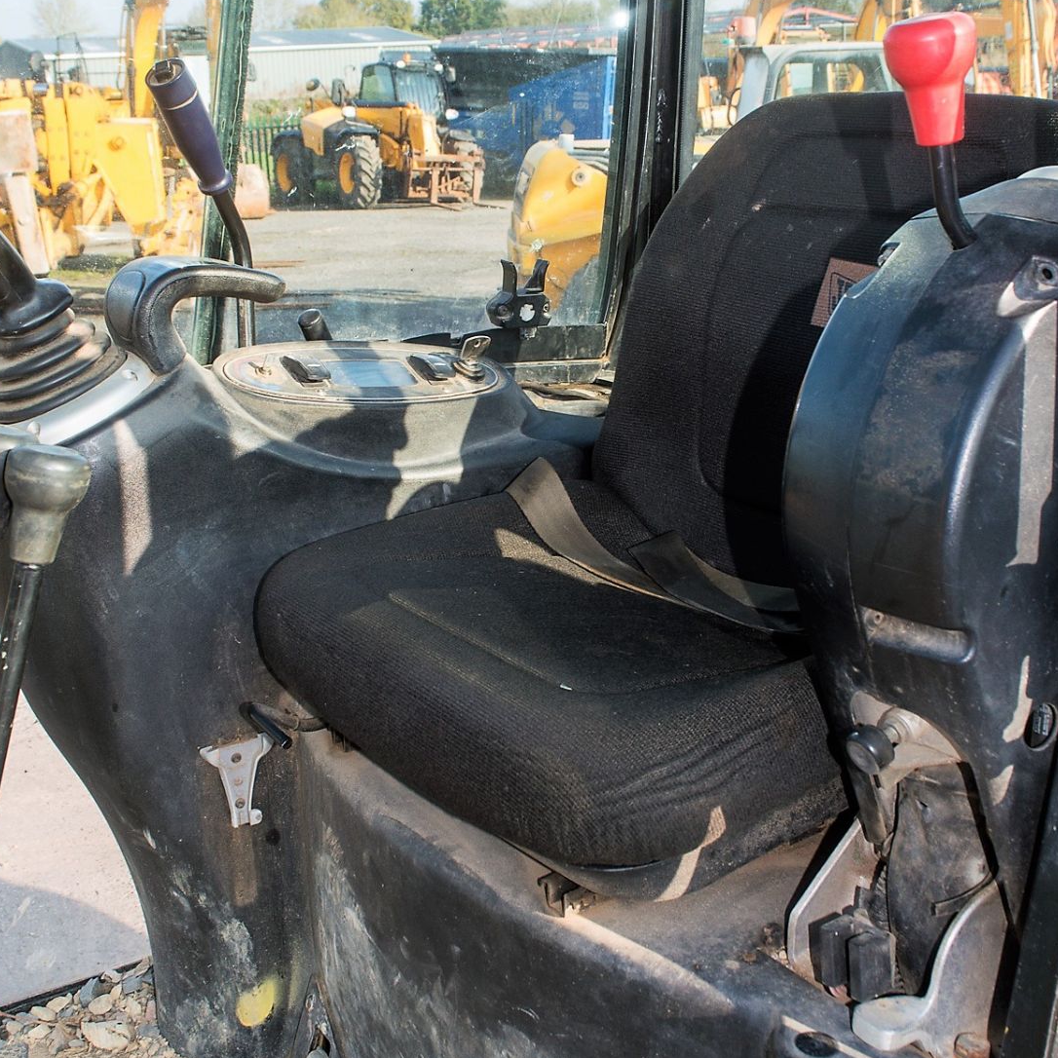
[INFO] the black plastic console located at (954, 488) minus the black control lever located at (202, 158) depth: -1.9 feet
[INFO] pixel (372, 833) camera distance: 4.5 feet
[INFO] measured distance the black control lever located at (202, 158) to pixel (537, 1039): 2.6 feet
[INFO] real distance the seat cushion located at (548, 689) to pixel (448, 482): 1.5 feet
